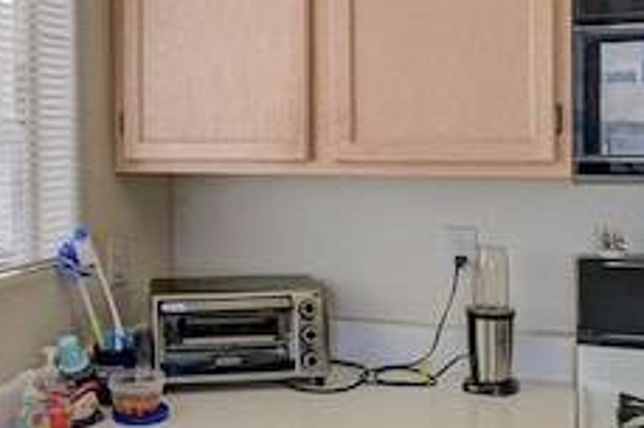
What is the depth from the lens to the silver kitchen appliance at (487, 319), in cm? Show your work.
Edges: (492, 243), (492, 395)
True span across the line of sight ~ 34.4 cm
Span in the image = 395 - 243 = 152 px
Focal length ~ 830 px
Depth = focal length * true span / span in the image = 830 * 34.4 / 152 = 187.8 cm
